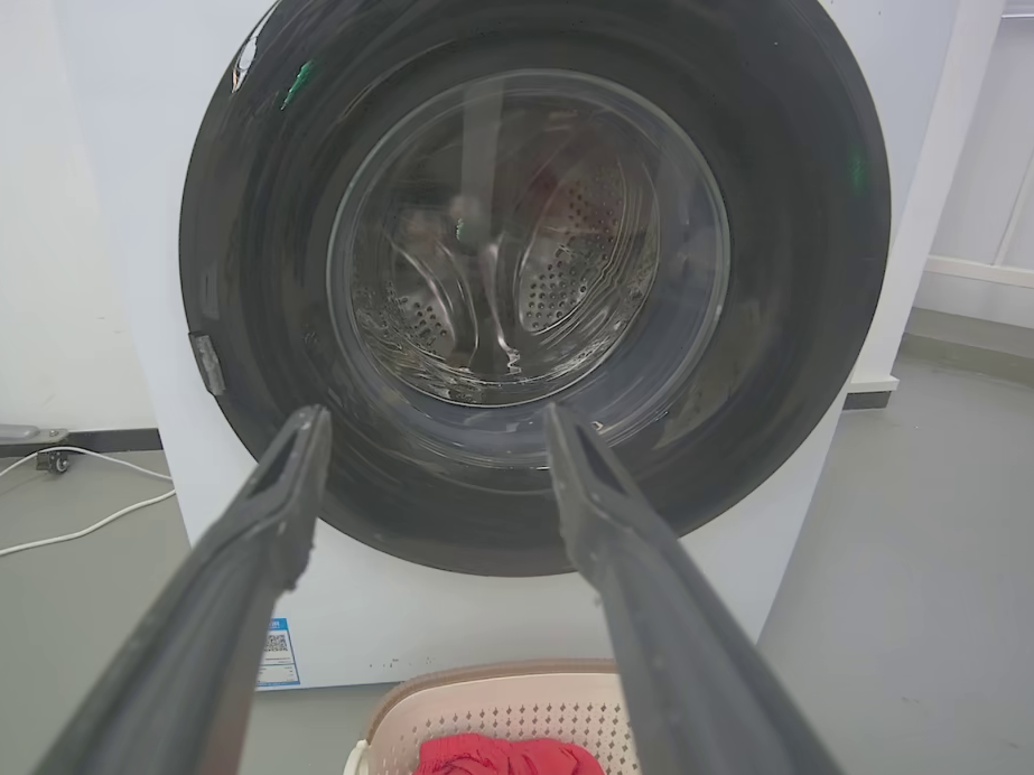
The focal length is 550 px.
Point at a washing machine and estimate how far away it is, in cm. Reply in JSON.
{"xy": [480, 208], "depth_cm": 43.5}
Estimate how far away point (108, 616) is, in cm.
76.8
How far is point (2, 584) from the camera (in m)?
0.827
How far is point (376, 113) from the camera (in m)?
0.357
